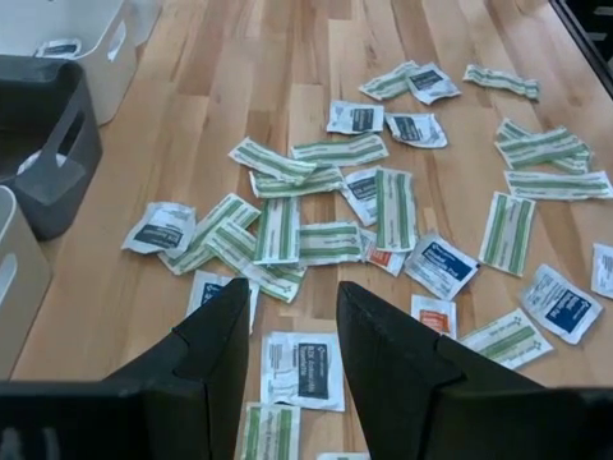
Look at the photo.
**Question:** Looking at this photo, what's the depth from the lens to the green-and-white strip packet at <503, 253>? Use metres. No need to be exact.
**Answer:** Approximately 0.34 metres

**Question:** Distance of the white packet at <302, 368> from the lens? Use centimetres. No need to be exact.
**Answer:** Approximately 28 centimetres

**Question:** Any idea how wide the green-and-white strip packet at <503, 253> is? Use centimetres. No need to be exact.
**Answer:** Approximately 4 centimetres

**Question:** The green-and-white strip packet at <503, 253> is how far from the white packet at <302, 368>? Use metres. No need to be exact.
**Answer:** Approximately 0.20 metres

